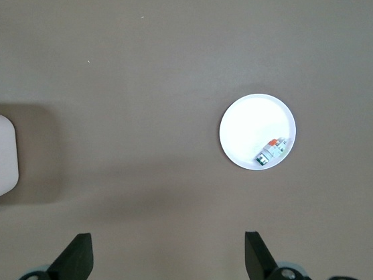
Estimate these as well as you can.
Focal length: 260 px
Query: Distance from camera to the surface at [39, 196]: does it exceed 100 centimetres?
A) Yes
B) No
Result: B) No
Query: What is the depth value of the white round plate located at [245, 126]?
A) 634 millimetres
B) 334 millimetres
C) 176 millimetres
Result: A) 634 millimetres
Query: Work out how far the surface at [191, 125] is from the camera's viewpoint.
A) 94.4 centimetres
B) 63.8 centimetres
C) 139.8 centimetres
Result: B) 63.8 centimetres
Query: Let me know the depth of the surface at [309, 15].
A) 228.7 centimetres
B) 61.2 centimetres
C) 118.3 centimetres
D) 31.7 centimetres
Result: B) 61.2 centimetres
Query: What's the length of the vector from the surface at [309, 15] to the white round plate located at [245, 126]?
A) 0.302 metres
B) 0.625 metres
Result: A) 0.302 metres
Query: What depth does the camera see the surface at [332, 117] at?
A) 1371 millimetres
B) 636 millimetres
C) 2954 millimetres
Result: B) 636 millimetres
